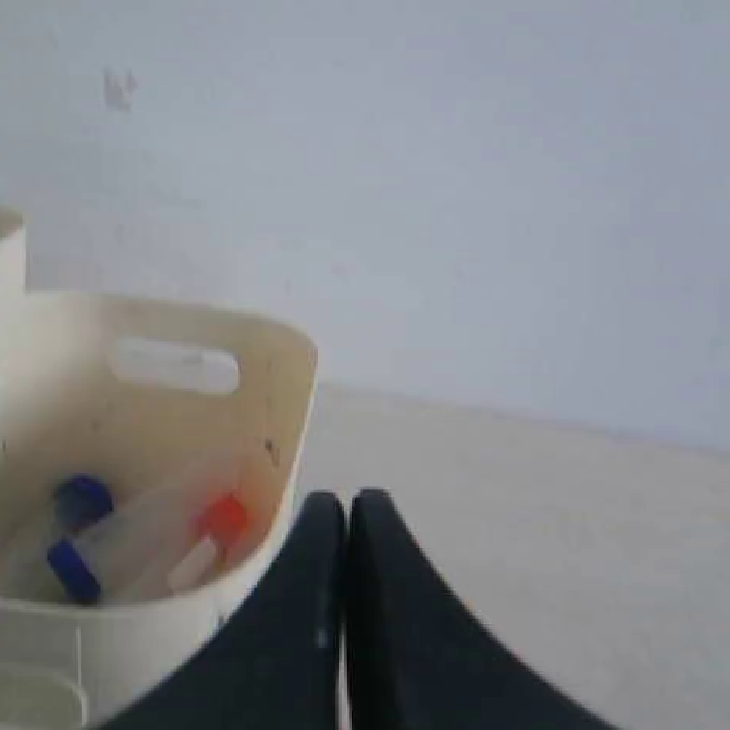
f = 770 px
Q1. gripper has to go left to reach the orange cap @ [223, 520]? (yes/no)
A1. yes

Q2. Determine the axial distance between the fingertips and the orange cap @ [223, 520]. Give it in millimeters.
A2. The orange cap @ [223, 520] is 312 mm ahead.

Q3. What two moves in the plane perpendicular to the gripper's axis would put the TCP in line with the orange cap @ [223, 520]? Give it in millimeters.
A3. You'd move 78 mm to the left and 202 mm down.

